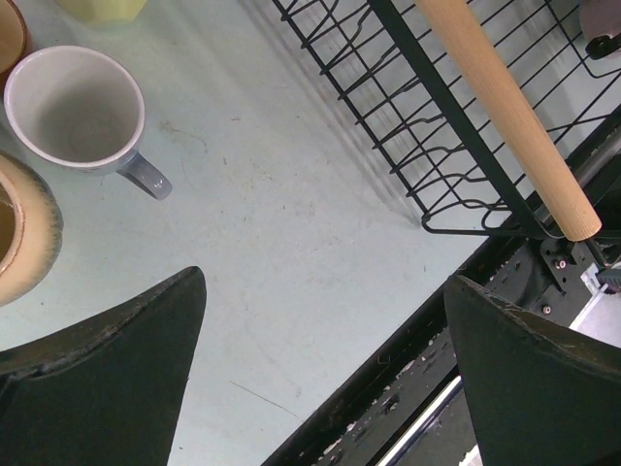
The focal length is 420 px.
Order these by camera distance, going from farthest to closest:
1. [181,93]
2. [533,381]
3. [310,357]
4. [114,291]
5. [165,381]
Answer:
[310,357] → [181,93] → [114,291] → [165,381] → [533,381]

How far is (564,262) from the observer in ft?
1.527

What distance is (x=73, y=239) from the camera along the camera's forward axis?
0.310 m

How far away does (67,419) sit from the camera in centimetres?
7.4

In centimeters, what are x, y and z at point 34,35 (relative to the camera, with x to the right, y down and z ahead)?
(-20.0, -14.3, 30.8)

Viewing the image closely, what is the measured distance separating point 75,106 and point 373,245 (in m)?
0.263

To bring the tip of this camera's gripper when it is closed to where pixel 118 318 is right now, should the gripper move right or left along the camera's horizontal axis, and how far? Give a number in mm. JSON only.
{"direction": "left", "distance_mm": 50}

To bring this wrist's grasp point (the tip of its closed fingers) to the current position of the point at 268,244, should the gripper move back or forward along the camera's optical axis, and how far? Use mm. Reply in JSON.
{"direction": "forward", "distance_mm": 210}

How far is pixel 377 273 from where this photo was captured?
1.292 feet

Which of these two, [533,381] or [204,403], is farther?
[204,403]

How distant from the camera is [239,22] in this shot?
1.179 feet

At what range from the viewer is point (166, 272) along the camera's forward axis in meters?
0.331

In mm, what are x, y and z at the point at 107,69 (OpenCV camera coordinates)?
(-120, -97, 250)

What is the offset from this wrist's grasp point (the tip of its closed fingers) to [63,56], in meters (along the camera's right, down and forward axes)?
(-0.144, -0.118, 0.090)

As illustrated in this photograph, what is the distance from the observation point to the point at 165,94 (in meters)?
0.337

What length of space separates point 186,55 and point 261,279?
193mm

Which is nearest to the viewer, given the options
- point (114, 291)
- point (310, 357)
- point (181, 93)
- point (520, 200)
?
point (520, 200)

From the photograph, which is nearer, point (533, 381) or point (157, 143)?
point (533, 381)

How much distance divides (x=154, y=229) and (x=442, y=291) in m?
0.280

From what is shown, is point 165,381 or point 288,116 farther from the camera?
point 288,116

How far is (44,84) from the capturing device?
0.252 m

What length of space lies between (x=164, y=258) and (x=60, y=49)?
157 millimetres

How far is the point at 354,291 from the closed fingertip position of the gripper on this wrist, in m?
0.241

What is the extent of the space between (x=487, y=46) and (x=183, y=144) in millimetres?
237

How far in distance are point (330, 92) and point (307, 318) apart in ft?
0.681

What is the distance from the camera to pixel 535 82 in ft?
1.553

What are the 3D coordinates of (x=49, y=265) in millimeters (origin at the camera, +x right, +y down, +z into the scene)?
(-158, 20, 257)
